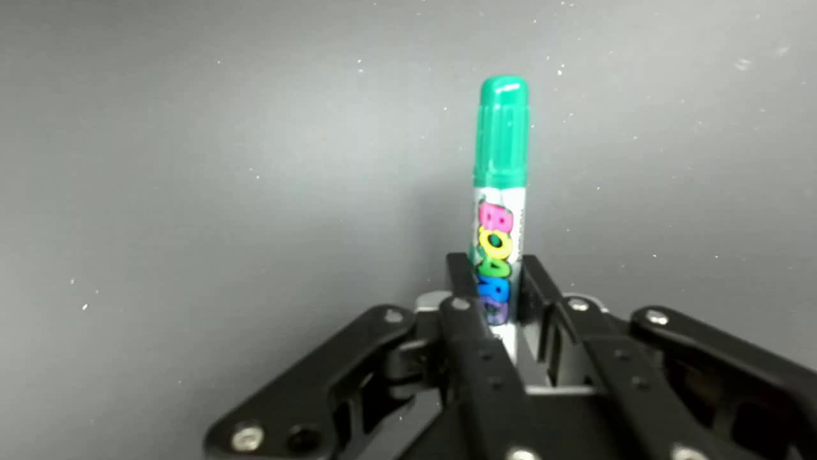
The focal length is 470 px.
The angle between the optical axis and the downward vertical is 9°.
